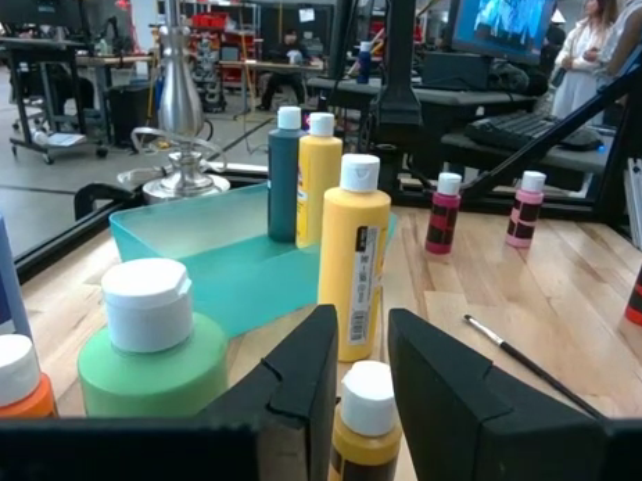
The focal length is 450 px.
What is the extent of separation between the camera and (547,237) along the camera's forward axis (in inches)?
25.16

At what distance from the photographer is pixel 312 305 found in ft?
1.473

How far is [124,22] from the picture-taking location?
3746 millimetres

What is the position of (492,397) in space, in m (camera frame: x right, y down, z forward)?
(0.024, 0.022, 0.063)

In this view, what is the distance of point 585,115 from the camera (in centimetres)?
67.6

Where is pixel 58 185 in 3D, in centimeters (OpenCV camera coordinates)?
(-170.9, -36.1, 292.0)

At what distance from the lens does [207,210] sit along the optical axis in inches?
20.94

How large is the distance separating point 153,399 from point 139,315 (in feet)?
0.084

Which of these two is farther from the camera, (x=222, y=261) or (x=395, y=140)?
(x=395, y=140)

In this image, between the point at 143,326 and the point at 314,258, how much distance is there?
0.957ft

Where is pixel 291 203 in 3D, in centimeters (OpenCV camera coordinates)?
(-3.5, -4.5, 54.7)

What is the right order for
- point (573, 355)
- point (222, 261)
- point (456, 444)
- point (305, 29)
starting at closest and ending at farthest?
point (456, 444) → point (573, 355) → point (222, 261) → point (305, 29)

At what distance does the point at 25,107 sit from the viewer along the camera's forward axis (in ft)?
11.224

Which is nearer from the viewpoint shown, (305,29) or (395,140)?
(395,140)

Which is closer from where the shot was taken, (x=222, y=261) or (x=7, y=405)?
(x=7, y=405)

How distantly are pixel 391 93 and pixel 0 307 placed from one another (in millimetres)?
568

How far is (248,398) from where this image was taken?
6.3 centimetres

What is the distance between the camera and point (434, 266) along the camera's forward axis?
539 millimetres

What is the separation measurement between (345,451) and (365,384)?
0.112ft

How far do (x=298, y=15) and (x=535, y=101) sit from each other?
3967 mm

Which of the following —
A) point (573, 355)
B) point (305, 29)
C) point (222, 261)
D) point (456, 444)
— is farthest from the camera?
point (305, 29)

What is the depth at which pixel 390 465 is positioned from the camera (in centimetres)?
19.9

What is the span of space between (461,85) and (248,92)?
3954mm
